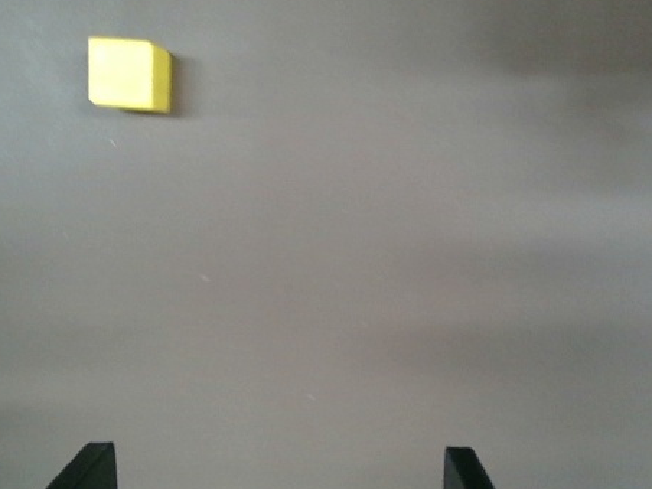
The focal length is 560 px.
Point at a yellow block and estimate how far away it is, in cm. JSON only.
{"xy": [127, 68], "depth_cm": 42.6}
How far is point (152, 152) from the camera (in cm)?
48.9
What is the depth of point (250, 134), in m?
0.485
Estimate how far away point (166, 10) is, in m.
0.465
